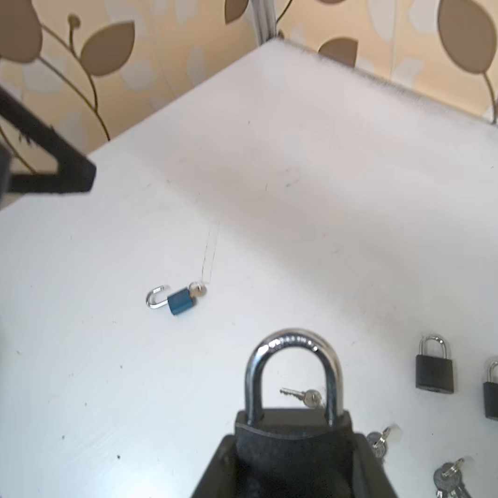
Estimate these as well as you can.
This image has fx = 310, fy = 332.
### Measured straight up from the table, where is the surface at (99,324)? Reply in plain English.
Relative to the table, the height of the surface at (99,324) is 0 millimetres.

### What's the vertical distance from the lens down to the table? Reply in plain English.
The lens's height over the table is 314 millimetres.

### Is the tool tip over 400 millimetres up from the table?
No

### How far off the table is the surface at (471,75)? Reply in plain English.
Relative to the table, the height of the surface at (471,75) is 35 millimetres.

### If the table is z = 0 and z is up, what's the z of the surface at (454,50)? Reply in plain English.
Measured up from the table, the surface at (454,50) is at 58 millimetres.

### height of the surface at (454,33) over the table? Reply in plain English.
Relative to the table, the height of the surface at (454,33) is 78 millimetres.

